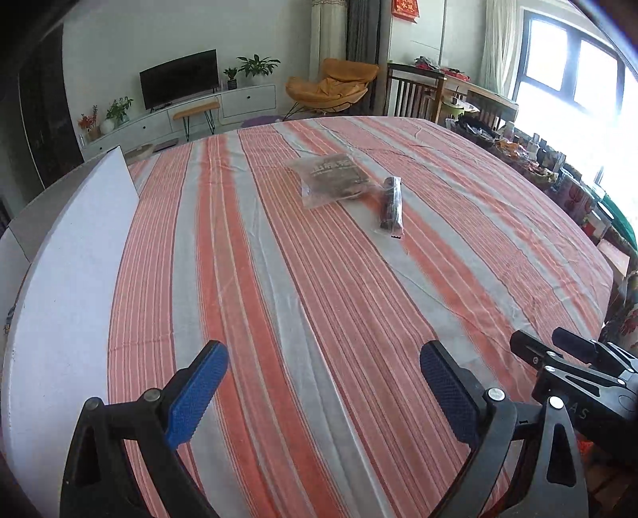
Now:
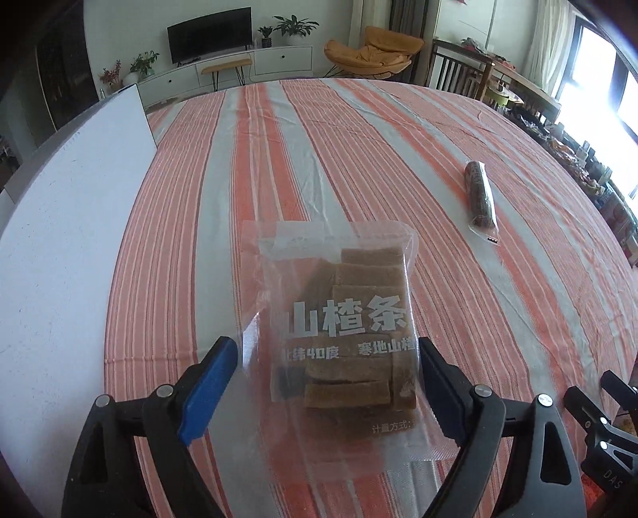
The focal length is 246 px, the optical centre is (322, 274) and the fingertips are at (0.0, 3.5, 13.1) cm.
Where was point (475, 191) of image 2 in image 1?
[385, 201]
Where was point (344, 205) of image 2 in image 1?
[274, 229]
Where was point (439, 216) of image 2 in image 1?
[350, 226]
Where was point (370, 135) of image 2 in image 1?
[303, 171]
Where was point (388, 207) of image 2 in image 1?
[308, 226]
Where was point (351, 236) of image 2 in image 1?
[276, 249]
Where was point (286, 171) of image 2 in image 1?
[235, 209]
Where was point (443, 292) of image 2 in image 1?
[345, 278]
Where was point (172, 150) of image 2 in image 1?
[152, 199]
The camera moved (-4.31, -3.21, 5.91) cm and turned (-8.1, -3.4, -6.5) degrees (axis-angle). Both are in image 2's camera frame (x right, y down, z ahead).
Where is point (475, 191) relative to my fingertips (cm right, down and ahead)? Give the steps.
Same point in image 1: (385, 201)
Lens distortion: too large to triangulate
Estimated depth ≈ 18.3 cm
Right of the camera ≈ 13.9 cm
Down from the camera ≈ -7.6 cm
Offset = (right, down, depth) - fingertips = (13.9, -7.6, 18.3) - (0.0, 3.5, 13.1) = (13.9, -11.1, 5.2) cm
Between the fingers? no
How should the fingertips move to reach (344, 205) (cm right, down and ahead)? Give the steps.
Same point in image 1: (274, 229)
Lens distortion: small
Without the rotation = (274, 229) rotated by (8.1, 3.4, 6.5) degrees = (295, 188)
Shift in x = 295 - 344 = -49 px
Pixels from centre = 295 - 322 = -27 px
Depth = (focal length * move right - pixels from centre * move ahead) / shift = (246 * (-4.31) - (-27) * 5.91) / (-49) = (-1060.26 - (-159.57)) / (-49) = -900.69 / (-49) = 18.4 cm
Right of the camera = (x - centre x) * depth / focal length = (344 - 322) * 18.4 / 246 = 1.6 cm
Down from the camera = (y - centre y) * depth / focal length = (205 - 274) * 18.4 / 246 = -5.2 cm
Offset = (right, down, depth) - fingertips = (1.6, -5.2, 18.4) - (0.0, 3.5, 13.1) = (1.6, -8.7, 5.3) cm
Between the fingers? no
